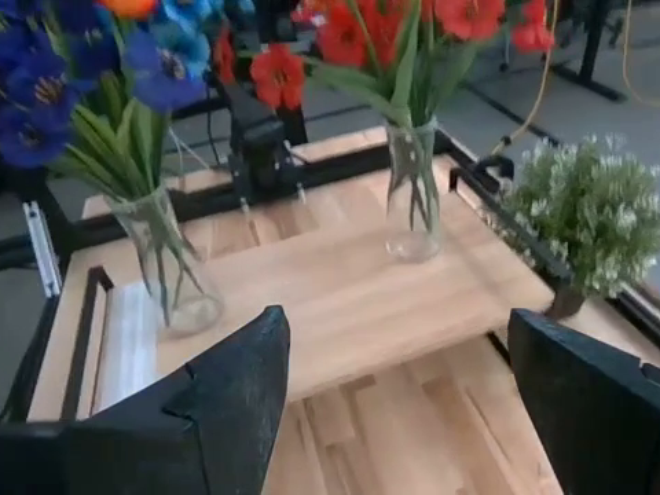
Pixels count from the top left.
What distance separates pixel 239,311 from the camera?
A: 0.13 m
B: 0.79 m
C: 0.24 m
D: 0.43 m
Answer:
D
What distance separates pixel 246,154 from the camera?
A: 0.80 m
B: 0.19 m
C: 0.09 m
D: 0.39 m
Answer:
A
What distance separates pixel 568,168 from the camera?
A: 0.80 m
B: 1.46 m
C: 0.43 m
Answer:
C
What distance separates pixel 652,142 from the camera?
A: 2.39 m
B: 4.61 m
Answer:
A
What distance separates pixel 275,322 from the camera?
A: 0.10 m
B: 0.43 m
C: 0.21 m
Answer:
A
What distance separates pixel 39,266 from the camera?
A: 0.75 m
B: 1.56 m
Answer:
A
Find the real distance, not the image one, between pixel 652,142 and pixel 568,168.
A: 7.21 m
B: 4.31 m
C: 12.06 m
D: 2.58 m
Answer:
D
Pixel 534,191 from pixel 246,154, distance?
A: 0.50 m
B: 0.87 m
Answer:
A
